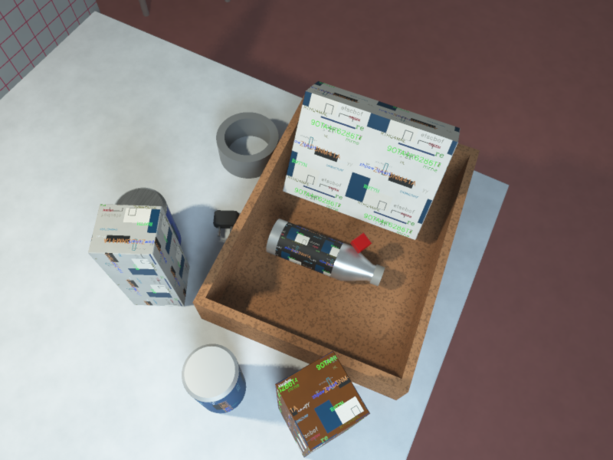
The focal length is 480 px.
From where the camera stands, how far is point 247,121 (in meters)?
0.826

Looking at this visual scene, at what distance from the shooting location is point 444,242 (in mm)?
696

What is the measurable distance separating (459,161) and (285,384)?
1.618 ft

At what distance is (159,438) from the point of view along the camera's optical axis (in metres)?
0.635

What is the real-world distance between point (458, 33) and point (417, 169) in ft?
6.032

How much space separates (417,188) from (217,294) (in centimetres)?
32.7

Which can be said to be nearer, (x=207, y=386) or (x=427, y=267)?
(x=207, y=386)

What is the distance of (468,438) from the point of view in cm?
145.1

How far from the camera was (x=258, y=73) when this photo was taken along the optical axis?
2.079m

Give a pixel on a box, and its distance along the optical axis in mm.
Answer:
(319, 403), 473 mm

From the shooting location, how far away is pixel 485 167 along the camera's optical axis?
1901mm

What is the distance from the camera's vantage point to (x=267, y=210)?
2.596ft

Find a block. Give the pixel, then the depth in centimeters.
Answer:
(361, 243), 69.9 centimeters

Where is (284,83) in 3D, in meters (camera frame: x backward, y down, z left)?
(-2.059, -0.622, 0.093)

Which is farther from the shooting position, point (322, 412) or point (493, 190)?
point (493, 190)

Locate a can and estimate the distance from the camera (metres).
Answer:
(214,378), 0.554 metres

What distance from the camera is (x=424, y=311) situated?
648mm

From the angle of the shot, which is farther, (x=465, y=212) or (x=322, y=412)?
(x=465, y=212)

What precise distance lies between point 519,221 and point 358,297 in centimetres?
129.0

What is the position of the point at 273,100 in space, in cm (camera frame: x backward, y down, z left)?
(-90.0, -24.0, 6.2)
